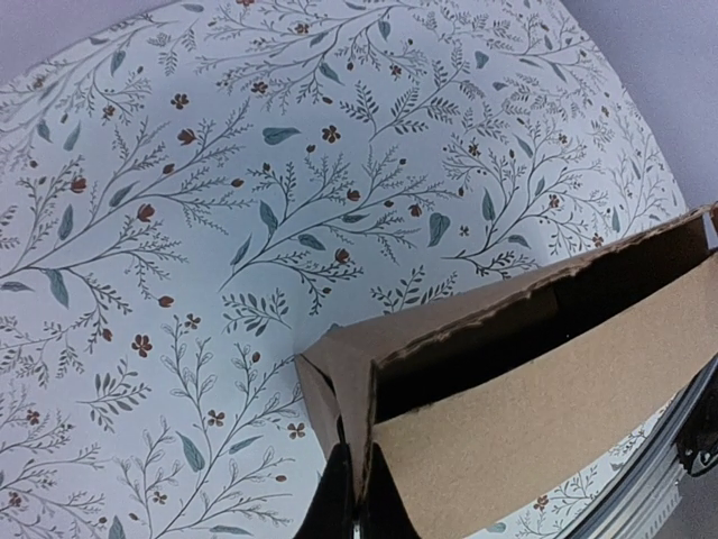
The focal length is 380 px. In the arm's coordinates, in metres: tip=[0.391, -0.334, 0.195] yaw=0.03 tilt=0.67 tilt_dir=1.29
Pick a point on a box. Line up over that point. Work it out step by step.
Box: at (527, 383)
Spot straight below the gripper: (297, 383)
Gap right in the picture: about 0.062 m
Gap up in the picture: about 0.017 m
Picture right, in the arm's axes = (cos(yaw), sin(yaw)) = (cos(0.03), sin(0.03)) = (1.000, 0.030)
Picture up, in the arm's axes = (-sin(yaw), cos(yaw)) = (-0.030, 1.000)
Move = gap right * picture right + gap up * picture up = 0.062 * (1.000, 0.030) + 0.017 * (-0.030, 1.000) = (0.061, 0.019) m
New position = tip + move = (0.391, -0.334) + (0.061, 0.019) = (0.452, -0.315) m
Length of the move = sqrt(0.061^2 + 0.019^2) = 0.064 m
Lined up before moving (within 0.02 m)? 0.064 >= 0.02, so no
